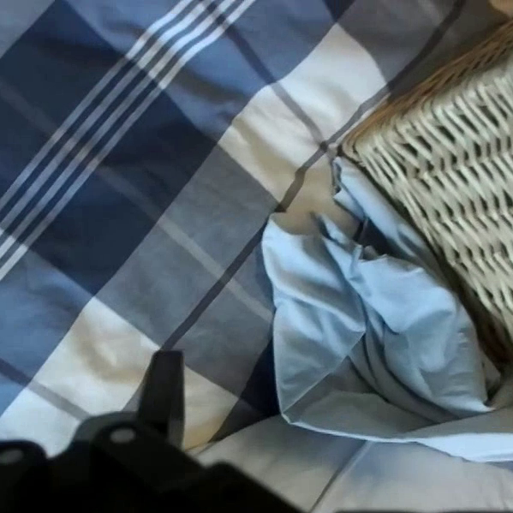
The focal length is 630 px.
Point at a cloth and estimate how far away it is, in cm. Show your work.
Position in the image: (387, 378)
Edges: (283, 412), (457, 297)
Size in pixels = sqrt((457 - 283)^2 + (412 - 297)^2) = 209 px
True size ≈ 17.6 cm
Depth = focal length * true size / size in pixels = 630 * 17.6 / 209 = 53.1 cm
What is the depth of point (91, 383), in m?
0.48
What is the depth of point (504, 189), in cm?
45.6
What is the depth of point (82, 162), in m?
0.46
